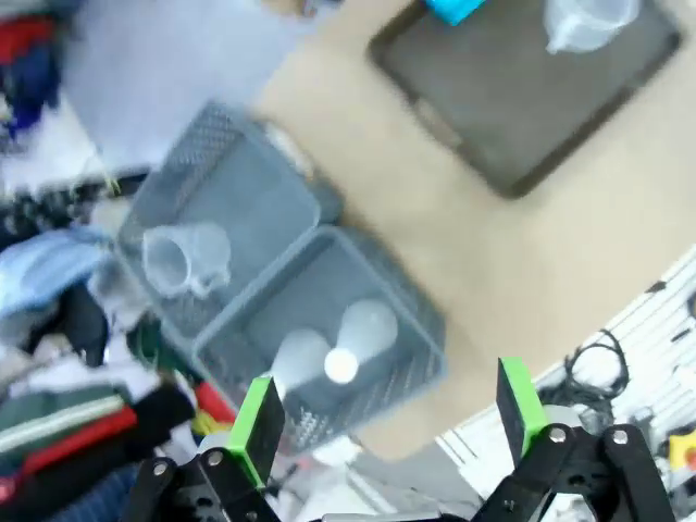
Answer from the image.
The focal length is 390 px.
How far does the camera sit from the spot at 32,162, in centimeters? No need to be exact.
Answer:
211
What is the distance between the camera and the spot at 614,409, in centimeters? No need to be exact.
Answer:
62
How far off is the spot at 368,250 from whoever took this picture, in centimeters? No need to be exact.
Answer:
47
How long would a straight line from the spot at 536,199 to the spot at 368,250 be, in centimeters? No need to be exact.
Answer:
23
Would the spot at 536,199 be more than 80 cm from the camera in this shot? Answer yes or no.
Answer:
no
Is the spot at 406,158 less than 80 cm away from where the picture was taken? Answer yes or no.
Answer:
yes
